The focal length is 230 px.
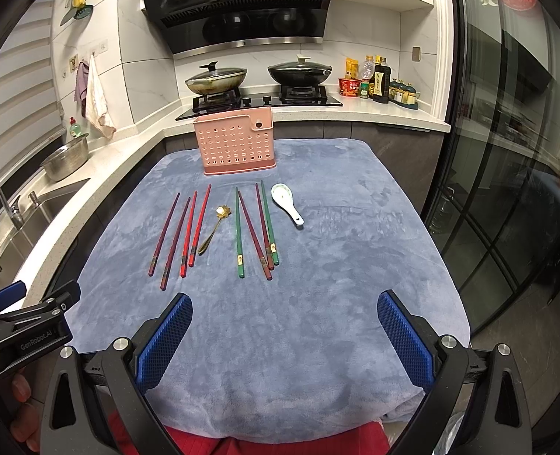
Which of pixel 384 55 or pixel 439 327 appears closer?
pixel 439 327

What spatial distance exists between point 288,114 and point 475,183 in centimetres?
91.2

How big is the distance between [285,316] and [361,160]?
480 mm

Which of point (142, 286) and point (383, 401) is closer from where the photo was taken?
point (383, 401)

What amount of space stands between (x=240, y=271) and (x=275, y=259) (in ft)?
0.184

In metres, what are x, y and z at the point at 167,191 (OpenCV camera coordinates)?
(-0.287, -0.093, 0.526)

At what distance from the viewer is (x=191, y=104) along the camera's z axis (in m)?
1.223

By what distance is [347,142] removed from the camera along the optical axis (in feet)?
2.228

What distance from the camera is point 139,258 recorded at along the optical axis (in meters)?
0.362

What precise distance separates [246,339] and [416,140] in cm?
108.6

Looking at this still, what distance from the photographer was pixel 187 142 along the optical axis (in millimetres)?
889

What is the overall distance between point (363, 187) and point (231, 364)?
431 millimetres

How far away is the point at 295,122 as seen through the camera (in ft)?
2.807

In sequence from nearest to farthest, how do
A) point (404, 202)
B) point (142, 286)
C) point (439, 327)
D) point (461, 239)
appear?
point (439, 327)
point (142, 286)
point (404, 202)
point (461, 239)

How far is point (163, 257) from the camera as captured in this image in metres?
0.363

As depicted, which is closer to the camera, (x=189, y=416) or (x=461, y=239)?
(x=189, y=416)

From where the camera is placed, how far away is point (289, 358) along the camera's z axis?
0.765 ft

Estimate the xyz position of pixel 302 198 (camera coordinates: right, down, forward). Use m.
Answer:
(0.045, -0.060, 0.462)

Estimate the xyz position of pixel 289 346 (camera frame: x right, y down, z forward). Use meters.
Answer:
(0.010, 0.141, 0.245)

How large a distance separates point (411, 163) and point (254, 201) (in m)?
0.914

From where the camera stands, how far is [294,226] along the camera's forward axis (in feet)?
1.317

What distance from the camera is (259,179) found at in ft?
1.740

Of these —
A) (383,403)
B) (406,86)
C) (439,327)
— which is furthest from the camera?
(406,86)
